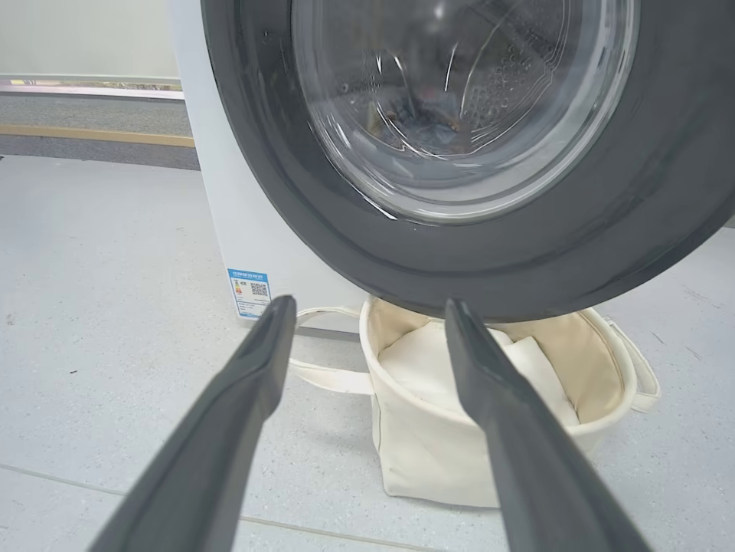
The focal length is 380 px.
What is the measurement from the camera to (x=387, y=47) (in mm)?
409

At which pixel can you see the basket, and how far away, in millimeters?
(431, 453), 400 millimeters

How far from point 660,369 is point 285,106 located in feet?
2.547

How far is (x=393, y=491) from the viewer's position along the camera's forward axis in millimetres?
486

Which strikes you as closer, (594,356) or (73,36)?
(594,356)

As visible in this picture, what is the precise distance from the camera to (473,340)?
80 mm

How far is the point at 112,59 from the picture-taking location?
1358 millimetres

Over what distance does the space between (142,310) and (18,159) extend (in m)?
1.164

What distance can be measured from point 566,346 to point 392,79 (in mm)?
412

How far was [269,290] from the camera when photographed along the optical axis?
651mm

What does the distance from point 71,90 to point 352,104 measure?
159.2 centimetres

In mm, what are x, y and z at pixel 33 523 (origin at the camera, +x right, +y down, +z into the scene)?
(-428, 316, 478)

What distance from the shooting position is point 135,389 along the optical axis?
63.5cm

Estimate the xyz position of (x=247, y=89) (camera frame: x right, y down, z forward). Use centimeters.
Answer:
(-12.6, -19.6, 39.5)

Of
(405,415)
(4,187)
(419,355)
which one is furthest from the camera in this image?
(4,187)

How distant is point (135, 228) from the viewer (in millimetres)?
1030

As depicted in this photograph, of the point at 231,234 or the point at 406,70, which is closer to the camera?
the point at 406,70

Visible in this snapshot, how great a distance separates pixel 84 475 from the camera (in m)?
0.526

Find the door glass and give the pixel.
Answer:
(423,122)
